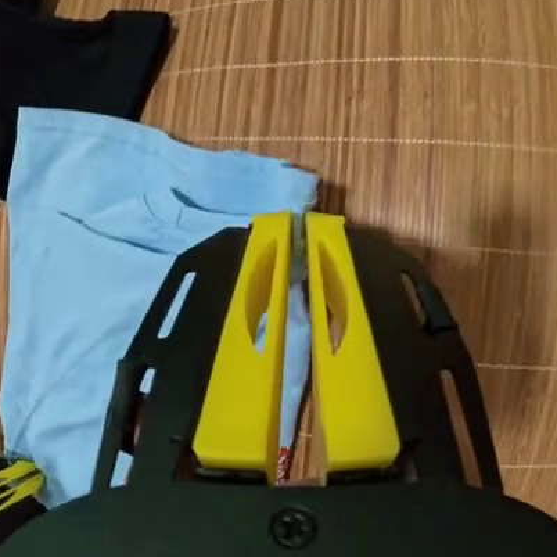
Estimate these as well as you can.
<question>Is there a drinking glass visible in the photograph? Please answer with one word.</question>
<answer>No</answer>
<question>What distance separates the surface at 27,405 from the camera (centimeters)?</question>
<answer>about 37.6 centimeters</answer>
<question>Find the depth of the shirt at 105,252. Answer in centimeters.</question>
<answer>about 31.7 centimeters</answer>
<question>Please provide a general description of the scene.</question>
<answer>A black gripper with two yellow fingers extends over a light blue piece of fabric. The fabric lies on a brown slatted surface crossed by pale stitching lines. Black fabric is visible in the upper left corner, and a black and yellow item appears at the lower left edge.</answer>
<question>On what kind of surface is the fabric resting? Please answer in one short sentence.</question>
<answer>The fabric is resting on a brown slatted mat that resembles bamboo.</answer>
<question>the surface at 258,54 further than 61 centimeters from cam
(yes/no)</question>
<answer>no</answer>
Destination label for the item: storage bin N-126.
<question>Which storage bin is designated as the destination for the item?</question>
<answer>Storage bin N-126</answer>
